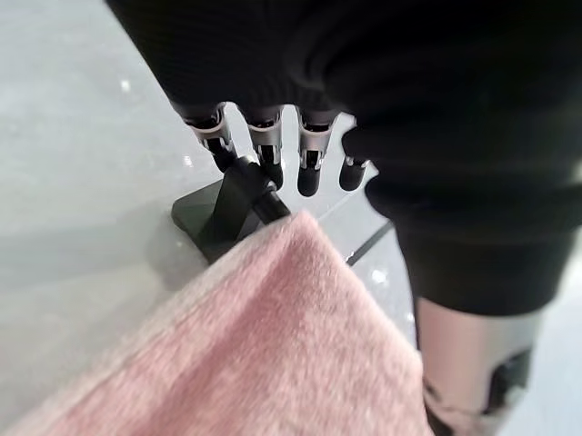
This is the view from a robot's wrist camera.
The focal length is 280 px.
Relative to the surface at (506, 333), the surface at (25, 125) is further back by 135 mm.
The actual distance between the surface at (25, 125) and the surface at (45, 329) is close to 151 mm.
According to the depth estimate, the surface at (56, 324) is 164 mm from the camera.
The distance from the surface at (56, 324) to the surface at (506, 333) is 214 mm.
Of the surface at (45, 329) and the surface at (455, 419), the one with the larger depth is the surface at (45, 329).
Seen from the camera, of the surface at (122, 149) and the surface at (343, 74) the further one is the surface at (122, 149).
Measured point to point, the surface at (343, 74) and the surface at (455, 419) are 109 mm apart.
